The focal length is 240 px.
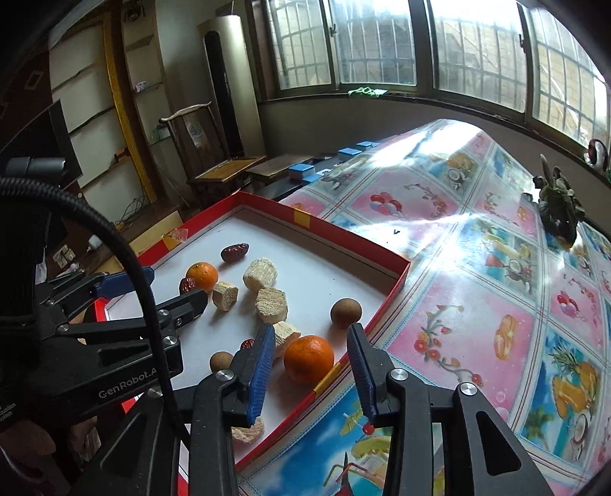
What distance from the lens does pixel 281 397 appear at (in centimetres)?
15.4

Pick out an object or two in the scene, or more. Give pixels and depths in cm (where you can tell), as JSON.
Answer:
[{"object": "dark plant ornament", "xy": [560, 210]}, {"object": "glossy fruit-print tablecloth", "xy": [477, 297], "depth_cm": 19.3}]

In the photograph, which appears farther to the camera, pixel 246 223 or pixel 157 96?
pixel 157 96

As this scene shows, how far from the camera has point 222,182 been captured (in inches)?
49.26

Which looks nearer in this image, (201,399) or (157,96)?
(201,399)

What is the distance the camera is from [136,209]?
5.199 feet

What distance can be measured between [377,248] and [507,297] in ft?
0.522

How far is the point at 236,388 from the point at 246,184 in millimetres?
1528

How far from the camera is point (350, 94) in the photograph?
1119 mm

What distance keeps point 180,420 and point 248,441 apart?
89 mm

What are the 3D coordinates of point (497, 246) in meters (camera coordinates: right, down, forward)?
(0.251, -0.033, 0.237)

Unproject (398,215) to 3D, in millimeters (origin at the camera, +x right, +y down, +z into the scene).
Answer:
(124, -76, 300)

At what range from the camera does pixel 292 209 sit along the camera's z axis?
277 millimetres

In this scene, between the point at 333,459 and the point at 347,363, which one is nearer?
the point at 333,459

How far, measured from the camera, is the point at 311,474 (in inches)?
4.47

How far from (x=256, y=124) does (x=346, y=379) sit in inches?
78.04

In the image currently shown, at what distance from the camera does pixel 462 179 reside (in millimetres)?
321

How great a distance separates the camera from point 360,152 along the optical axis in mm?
408
